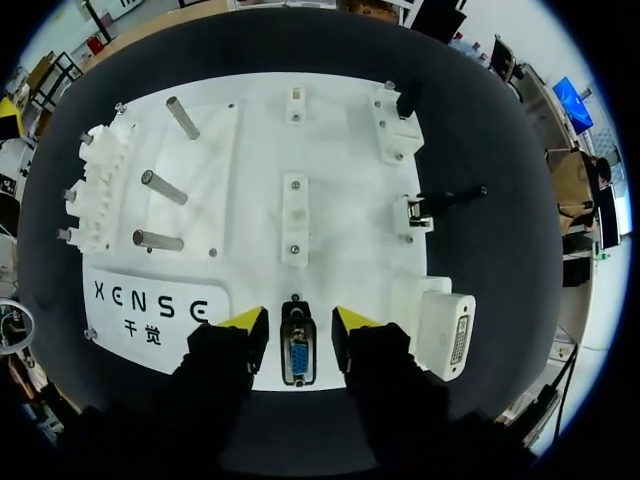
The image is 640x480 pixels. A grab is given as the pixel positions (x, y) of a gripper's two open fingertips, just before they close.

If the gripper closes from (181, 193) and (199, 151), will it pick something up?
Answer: No

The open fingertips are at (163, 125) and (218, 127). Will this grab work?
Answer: Yes

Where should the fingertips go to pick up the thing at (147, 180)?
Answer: [[157, 215], [172, 171]]

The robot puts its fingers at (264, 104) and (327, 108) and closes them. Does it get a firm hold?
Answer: Yes

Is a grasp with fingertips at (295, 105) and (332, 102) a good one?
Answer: No

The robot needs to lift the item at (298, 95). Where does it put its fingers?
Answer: [[271, 104], [319, 105]]

